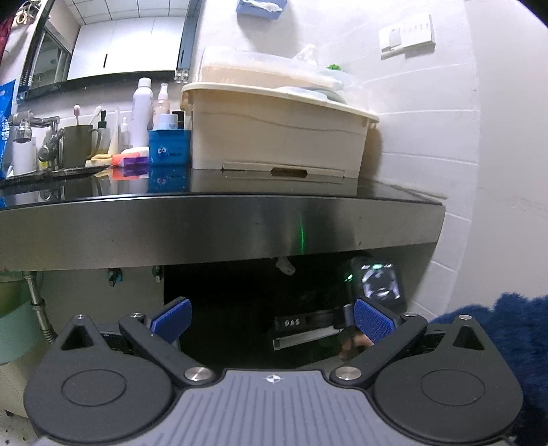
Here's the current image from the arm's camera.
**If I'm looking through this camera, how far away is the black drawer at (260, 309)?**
40.0 centimeters.

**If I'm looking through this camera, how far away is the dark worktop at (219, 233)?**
25.7 centimeters.

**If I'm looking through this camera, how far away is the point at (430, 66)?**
36.4 centimeters.

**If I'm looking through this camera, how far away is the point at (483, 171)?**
31.5 centimeters.

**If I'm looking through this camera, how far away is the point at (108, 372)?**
5.1 centimeters.

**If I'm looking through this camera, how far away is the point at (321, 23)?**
68.0 centimeters.

